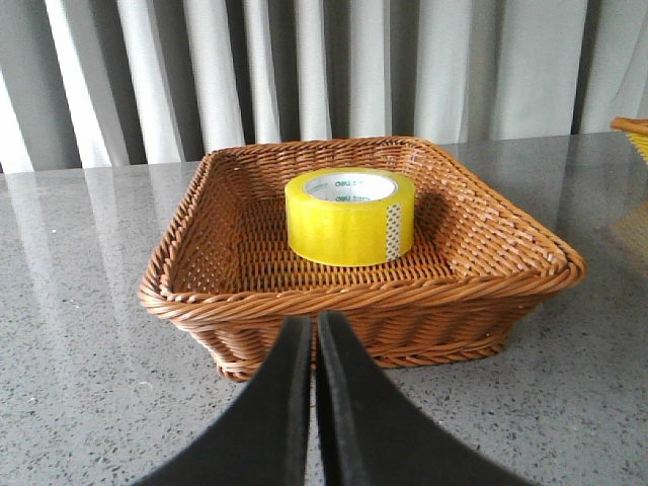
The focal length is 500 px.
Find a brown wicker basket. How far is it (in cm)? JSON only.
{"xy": [224, 275], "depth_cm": 37.4}
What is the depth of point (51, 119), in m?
0.74
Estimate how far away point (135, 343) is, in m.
0.33
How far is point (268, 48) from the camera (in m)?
0.71
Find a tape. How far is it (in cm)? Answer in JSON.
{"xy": [349, 217], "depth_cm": 37.5}
